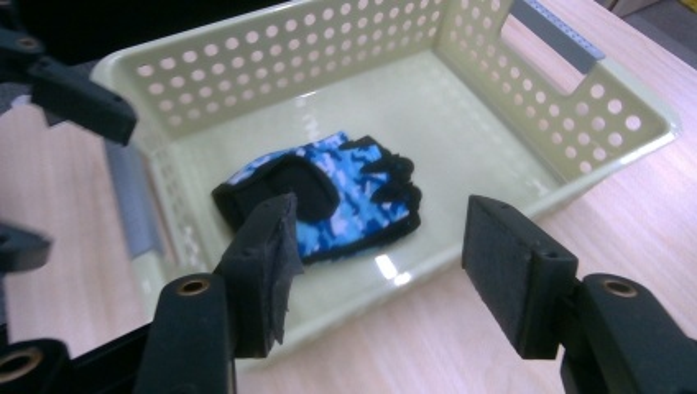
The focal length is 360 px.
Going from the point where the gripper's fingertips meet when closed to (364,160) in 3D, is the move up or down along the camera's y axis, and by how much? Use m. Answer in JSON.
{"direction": "up", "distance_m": 0.033}

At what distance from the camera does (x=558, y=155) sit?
278 mm

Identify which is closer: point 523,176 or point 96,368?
point 96,368

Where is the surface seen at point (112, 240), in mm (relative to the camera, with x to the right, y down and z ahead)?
(-163, 30, 247)

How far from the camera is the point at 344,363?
21.2cm

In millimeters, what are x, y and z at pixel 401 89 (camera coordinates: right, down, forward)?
(49, -98, 325)

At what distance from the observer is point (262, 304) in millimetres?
70

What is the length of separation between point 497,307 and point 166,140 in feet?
0.91

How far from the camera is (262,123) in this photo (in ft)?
0.99

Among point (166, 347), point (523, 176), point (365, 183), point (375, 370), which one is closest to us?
point (166, 347)

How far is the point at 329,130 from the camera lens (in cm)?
30.0

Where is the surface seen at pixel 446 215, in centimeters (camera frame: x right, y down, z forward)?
(7.2, 1.4, 26.2)

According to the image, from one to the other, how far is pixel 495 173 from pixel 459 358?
143 millimetres

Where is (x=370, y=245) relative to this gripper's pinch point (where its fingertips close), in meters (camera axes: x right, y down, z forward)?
(0.006, 0.025, 0.120)

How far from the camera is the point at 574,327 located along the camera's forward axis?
0.221ft

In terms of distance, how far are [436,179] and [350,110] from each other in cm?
9.6

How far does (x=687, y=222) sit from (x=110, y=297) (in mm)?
409

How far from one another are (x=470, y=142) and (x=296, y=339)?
218 millimetres

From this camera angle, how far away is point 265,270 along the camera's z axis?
7.1 centimetres

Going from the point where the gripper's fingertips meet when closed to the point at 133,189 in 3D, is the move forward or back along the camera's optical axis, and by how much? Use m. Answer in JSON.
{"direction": "forward", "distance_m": 0.063}

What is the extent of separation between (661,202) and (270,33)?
32.3 cm

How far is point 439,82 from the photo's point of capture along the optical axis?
0.33 meters

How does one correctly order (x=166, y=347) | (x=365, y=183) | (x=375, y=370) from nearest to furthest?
(x=166, y=347), (x=375, y=370), (x=365, y=183)

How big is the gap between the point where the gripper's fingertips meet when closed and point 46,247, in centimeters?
10.9

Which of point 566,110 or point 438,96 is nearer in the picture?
point 566,110

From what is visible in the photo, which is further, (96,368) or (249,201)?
(249,201)

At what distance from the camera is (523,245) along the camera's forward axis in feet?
0.24
